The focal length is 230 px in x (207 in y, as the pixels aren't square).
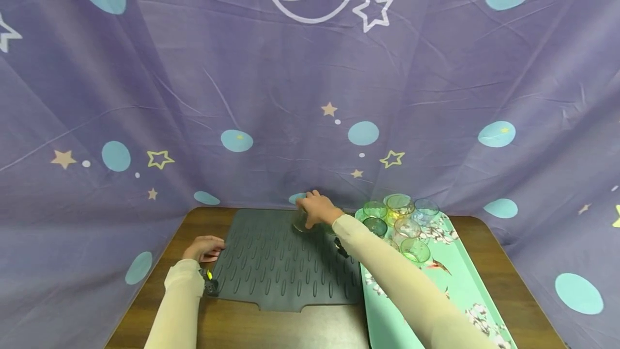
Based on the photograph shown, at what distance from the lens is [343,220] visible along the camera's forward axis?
484mm

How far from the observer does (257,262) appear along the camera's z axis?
64.6cm

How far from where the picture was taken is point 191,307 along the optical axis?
16.27 inches

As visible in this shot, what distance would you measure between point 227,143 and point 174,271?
12.70 inches

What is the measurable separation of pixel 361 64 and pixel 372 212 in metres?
0.502

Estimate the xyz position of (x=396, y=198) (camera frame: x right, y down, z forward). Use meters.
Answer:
(0.259, 0.085, 0.750)

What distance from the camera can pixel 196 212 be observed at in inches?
31.00

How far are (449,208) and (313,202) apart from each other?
479mm

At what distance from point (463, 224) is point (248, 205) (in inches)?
28.72

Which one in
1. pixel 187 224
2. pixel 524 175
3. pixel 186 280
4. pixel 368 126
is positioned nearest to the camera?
pixel 186 280

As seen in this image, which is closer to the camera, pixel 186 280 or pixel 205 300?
pixel 186 280

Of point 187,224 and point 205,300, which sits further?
point 187,224

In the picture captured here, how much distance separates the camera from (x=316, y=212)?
1.840 feet

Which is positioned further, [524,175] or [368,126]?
[524,175]

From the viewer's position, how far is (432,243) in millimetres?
700

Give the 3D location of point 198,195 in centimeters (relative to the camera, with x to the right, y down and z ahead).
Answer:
(-37.5, 7.2, 73.8)

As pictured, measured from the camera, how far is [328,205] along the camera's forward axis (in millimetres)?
566

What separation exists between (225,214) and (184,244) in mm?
158

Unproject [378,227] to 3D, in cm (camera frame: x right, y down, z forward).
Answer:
(18.3, 17.2, 67.5)

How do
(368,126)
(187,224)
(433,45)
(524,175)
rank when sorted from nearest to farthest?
1. (433,45)
2. (368,126)
3. (524,175)
4. (187,224)

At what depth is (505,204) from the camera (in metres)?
0.678

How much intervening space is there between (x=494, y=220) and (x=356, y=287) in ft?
1.668

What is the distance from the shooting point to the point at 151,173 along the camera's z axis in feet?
1.936
